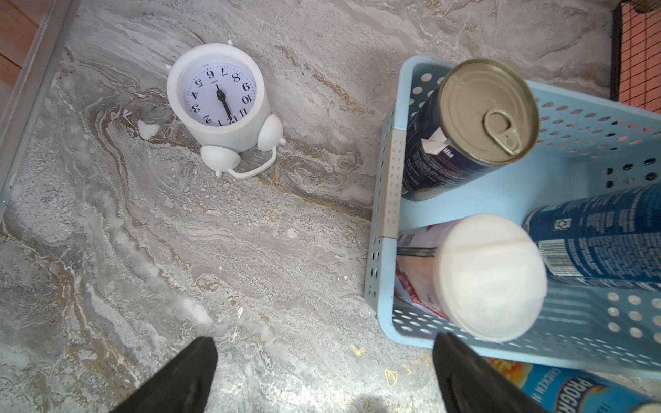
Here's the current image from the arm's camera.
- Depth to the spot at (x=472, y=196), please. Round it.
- 0.26 m
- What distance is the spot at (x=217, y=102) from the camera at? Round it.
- 0.22 m
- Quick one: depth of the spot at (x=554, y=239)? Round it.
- 0.23 m
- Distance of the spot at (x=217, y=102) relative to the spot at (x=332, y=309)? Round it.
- 0.22 m
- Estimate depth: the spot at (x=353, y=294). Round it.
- 0.24 m
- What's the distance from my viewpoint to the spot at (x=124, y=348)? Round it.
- 0.21 m
